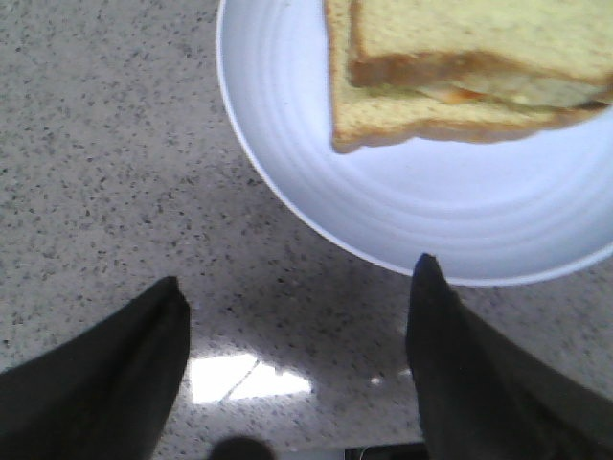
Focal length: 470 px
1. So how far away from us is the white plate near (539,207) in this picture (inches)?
It's roughly 9.0 inches from the lens.
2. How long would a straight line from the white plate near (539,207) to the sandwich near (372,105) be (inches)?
Best guess: 3.7 inches.
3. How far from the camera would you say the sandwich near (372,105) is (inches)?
Depth: 8.8 inches.
